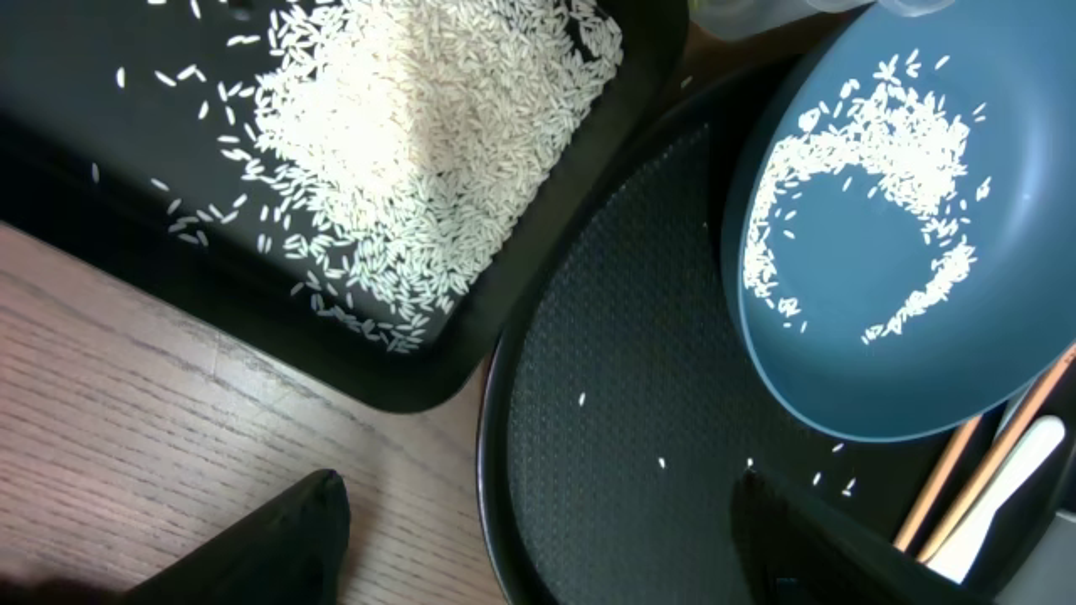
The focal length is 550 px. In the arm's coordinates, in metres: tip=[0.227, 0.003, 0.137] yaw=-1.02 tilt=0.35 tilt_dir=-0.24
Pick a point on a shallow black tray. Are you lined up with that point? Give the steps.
Shallow black tray: pixel (76, 123)
Where the gripper would land: (453, 313)
Offset right in the picture ≈ -0.128 m
Offset up in the picture ≈ 0.074 m
Picture right, in the arm's axes = (cos(yaw), sin(yaw)) = (cos(-1.02), sin(-1.02)) = (0.523, -0.852)
Picture up, in the arm's axes = (-sin(yaw), cos(yaw)) = (0.852, 0.523)
Move = offset right × picture right + offset up × picture up = -0.128 × (0.523, -0.852) + 0.074 × (0.852, 0.523) = (-0.004, 0.148) m
Target = tip + move = (0.227, 0.003) + (-0.004, 0.148) = (0.223, 0.151) m
Length of the move = √((-0.004)² + 0.148²) = 0.148 m
Lined up (within 0.02 m)? 0.148 ≥ 0.02, so no
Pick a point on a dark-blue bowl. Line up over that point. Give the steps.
Dark-blue bowl: pixel (886, 387)
Where the gripper would land: (453, 313)
Offset right in the picture ≈ 0.213 m
Offset up in the picture ≈ -0.045 m
Picture right, in the arm's axes = (cos(yaw), sin(yaw)) = (cos(-1.02), sin(-1.02)) = (0.523, -0.852)
Picture up, in the arm's axes = (-sin(yaw), cos(yaw)) = (0.852, 0.523)
Move = offset right × picture right + offset up × picture up = 0.213 × (0.523, -0.852) + (-0.045) × (0.852, 0.523) = (0.073, -0.205) m
Target = tip + move = (0.227, 0.003) + (0.073, -0.205) = (0.300, -0.202) m
Length of the move = √(0.073² + (-0.205)²) = 0.218 m
Already lined up (within 0.02 m)? 0.218 ≥ 0.02, so no
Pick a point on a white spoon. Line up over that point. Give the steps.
White spoon: pixel (1048, 439)
Where the gripper would land: (453, 313)
Offset right in the picture ≈ 0.341 m
Offset up in the picture ≈ -0.090 m
Picture right, in the arm's axes = (cos(yaw), sin(yaw)) = (cos(-1.02), sin(-1.02)) = (0.523, -0.852)
Picture up, in the arm's axes = (-sin(yaw), cos(yaw)) = (0.852, 0.523)
Move = offset right × picture right + offset up × picture up = 0.341 × (0.523, -0.852) + (-0.090) × (0.852, 0.523) = (0.102, -0.338) m
Target = tip + move = (0.227, 0.003) + (0.102, -0.338) = (0.329, -0.335) m
Length of the move = √(0.102² + (-0.338)²) = 0.353 m
Already lined up (within 0.02 m)? 0.353 ≥ 0.02, so no
